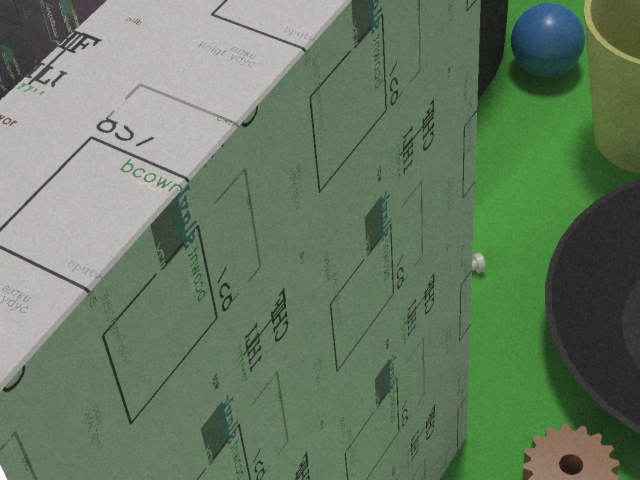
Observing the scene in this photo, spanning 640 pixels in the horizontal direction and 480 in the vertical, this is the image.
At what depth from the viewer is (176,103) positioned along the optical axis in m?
0.309

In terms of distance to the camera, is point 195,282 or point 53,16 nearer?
point 195,282

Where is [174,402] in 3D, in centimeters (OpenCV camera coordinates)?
(-3.6, 4.0, 32.8)

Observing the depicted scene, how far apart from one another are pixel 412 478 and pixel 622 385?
113 mm

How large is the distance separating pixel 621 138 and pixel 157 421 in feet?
1.338

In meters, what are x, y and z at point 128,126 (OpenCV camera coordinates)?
(-0.043, -0.026, 0.305)

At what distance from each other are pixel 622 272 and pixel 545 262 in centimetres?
3.8

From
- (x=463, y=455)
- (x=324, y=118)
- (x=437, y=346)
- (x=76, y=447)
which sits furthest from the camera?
(x=463, y=455)

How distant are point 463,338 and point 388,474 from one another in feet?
0.203

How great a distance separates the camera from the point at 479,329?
631 millimetres

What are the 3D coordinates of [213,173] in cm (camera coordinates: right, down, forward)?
(-2.4, -1.5, 30.2)

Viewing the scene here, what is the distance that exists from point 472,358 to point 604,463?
0.294 ft

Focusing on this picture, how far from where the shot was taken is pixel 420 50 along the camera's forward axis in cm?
38.0

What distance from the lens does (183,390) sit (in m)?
0.330

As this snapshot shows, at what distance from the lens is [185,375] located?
0.328 metres

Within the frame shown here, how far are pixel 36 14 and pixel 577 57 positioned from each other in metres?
0.290

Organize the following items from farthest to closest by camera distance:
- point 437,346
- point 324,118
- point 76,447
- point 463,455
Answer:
point 463,455, point 437,346, point 324,118, point 76,447

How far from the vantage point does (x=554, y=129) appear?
2.338ft

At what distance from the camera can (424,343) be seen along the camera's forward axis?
1.598 ft

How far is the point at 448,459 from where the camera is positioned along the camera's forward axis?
580 millimetres

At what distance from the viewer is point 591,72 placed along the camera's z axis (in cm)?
66.2

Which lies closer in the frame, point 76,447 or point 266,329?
point 76,447
